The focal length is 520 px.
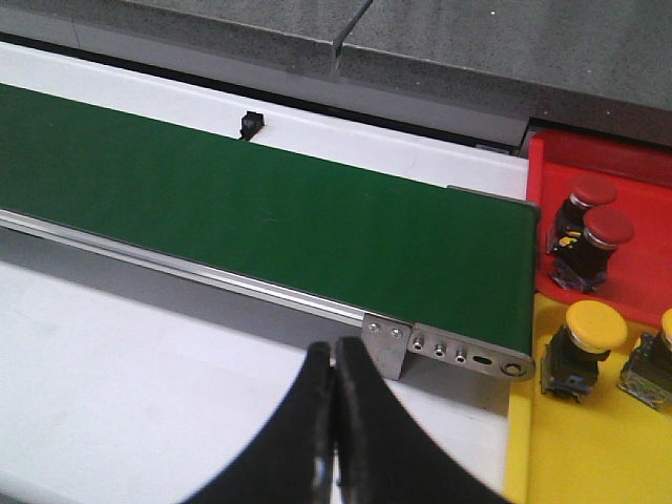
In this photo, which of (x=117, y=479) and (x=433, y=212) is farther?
(x=433, y=212)

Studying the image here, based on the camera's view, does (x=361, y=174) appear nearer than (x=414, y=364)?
No

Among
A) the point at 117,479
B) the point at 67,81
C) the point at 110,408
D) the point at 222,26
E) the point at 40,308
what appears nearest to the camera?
the point at 117,479

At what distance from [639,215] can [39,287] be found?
0.570 m

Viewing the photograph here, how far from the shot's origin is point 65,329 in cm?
40.9

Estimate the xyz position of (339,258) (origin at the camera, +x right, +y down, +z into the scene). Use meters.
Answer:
(0.005, 0.014, 0.381)

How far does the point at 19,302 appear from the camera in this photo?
16.67 inches

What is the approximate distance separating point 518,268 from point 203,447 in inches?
10.01

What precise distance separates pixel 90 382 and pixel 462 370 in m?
0.275

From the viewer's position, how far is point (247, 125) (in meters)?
0.599

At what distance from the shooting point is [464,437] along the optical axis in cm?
36.1

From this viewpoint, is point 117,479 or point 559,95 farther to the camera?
point 559,95

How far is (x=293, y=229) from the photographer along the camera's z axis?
0.399 meters

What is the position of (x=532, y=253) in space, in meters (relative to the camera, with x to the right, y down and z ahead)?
(0.152, 0.010, 0.394)

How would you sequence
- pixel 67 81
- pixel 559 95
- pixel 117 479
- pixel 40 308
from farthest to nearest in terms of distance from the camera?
1. pixel 67 81
2. pixel 559 95
3. pixel 40 308
4. pixel 117 479

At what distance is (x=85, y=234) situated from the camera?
0.389m

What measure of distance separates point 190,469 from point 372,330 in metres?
0.149

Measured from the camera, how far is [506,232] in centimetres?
40.7

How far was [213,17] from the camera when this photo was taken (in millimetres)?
595

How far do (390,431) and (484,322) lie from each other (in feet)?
0.932

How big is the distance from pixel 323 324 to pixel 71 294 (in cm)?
21.1

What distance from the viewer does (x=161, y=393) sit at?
14.74 inches

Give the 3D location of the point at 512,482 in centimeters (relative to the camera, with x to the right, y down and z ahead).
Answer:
(11.0, 14.8, 31.8)
